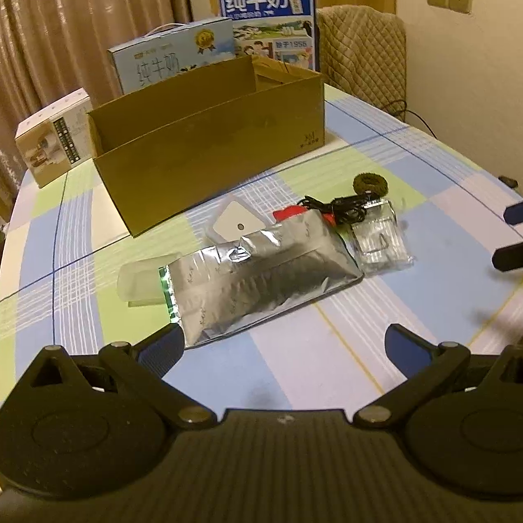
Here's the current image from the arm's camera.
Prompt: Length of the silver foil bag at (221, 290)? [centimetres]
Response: 18.2

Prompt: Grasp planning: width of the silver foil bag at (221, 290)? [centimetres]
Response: 7.9

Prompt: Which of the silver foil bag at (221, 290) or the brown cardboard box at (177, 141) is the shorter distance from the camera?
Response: silver foil bag

